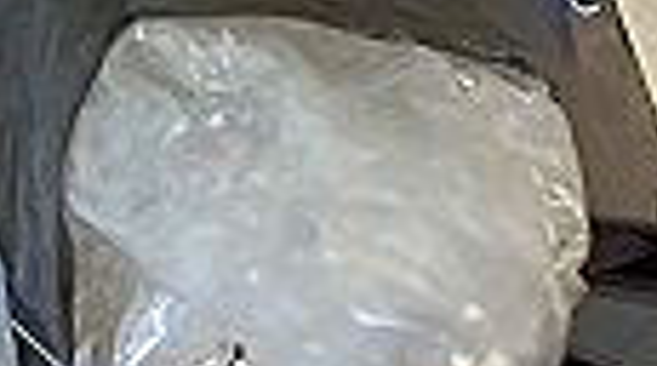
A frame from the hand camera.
the base plate at pixel <562, 48> camera depth (centimeters) = 54.9
the spot at <585, 31> distance from lens (centimeters) = 56.2
range to the spot at <585, 14> (centimeters) = 56.5
